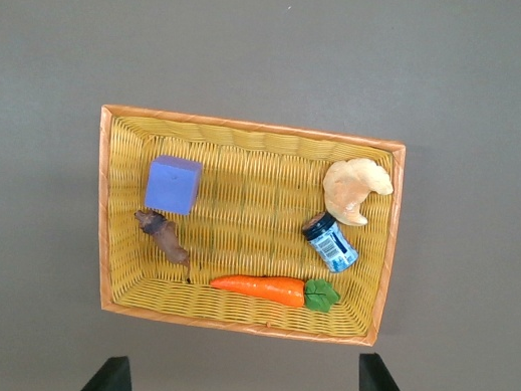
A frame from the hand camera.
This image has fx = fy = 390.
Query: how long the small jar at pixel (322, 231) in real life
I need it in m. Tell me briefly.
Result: around 0.083 m
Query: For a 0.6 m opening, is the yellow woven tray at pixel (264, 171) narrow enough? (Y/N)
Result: Y
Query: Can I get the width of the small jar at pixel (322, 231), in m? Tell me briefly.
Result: The small jar at pixel (322, 231): about 0.043 m.
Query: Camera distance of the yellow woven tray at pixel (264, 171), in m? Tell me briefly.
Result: The yellow woven tray at pixel (264, 171) sits about 0.561 m away.
